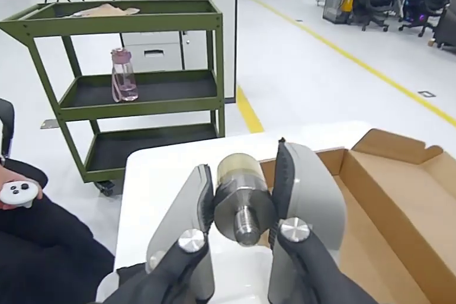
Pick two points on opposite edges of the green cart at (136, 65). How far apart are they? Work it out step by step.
Real size ≈ 70.8 cm
Edge pixels: (52, 109), (221, 22)
Size in pixels = √((221 − 52)² + (109 − 22)²) = 190 px
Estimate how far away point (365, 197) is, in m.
0.491
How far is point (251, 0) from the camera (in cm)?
498.4
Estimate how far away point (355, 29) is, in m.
3.583
